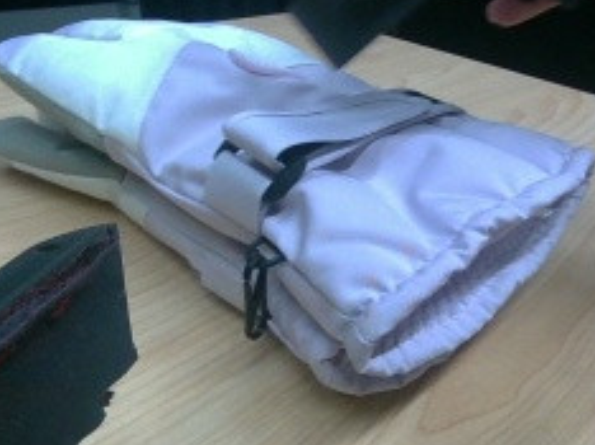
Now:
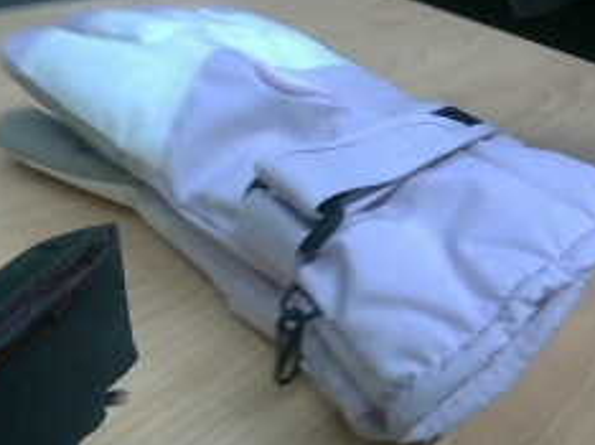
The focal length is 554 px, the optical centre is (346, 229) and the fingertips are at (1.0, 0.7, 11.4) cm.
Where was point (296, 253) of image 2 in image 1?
[260, 203]
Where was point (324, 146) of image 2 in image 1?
[289, 113]
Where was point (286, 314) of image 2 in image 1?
[250, 262]
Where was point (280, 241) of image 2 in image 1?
[245, 194]
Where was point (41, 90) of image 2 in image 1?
[27, 84]
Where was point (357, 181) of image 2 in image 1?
[317, 136]
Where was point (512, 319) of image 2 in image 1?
[465, 245]
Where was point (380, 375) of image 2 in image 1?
[337, 302]
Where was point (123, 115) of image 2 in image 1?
[102, 100]
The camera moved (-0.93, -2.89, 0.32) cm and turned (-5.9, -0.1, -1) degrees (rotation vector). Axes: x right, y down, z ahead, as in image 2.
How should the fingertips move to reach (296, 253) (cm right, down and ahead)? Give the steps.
Same point in image 1: (260, 203)
Lens distortion: small
Without the rotation = (260, 203) rotated by (5.9, 0.1, 1) degrees = (261, 144)
Disparity in y = 144 − 253 = -109 px
Pixels from centre = 144 − 229 = -85 px
Depth = (focal length × move down − pixels from centre × move ahead) ÷ disparity = (554 × (-2.89) − (-85) × 0.32) ÷ (-109) = (-1601.06 − (-27.2)) ÷ (-109) = -1573.86 ÷ (-109) = 14.4 cm
Right of the camera = (x − centre x) × depth ÷ focal length = (296 − 346) × 14.4 ÷ 554 = -1.3 cm
Down from the camera = (y − centre y) × depth ÷ focal length = (253 − 229) × 14.4 ÷ 554 = 0.6 cm
From the fingertips = (right, down, depth) − fingertips = (-1.3, 0.6, 14.4) − (1.0, 0.7, 11.4) = (-2.3, -0.1, 3.0) cm
Would the fingertips close on that exact spot? no
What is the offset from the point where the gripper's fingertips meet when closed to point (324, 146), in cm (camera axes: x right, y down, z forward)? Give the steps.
Same point in image 1: (289, 113)
Lens distortion: small
Without the rotation = (289, 113) rotated by (5.9, 0.1, 1) degrees = (291, 51)
Disparity in y = 51 − 146 = -95 px
Pixels from centre = 51 − 229 = -178 px
Depth = (focal length × move down − pixels from centre × move ahead) ÷ disparity = (554 × (-2.89) − (-178) × 0.32) ÷ (-95) = (-1601.06 − (-56.96)) ÷ (-95) = -1544.1 ÷ (-95) = 16.3 cm
Right of the camera = (x − centre x) × depth ÷ focal length = (324 − 346) × 16.3 ÷ 554 = -0.6 cm
Down from the camera = (y − centre y) × depth ÷ focal length = (146 − 229) × 16.3 ÷ 554 = -2.4 cm
From the fingertips = (right, down, depth) − fingertips = (-0.6, -2.4, 16.3) − (1.0, 0.7, 11.4) = (-1.6, -3.1, 4.9) cm
Would the fingertips close on that exact spot? no
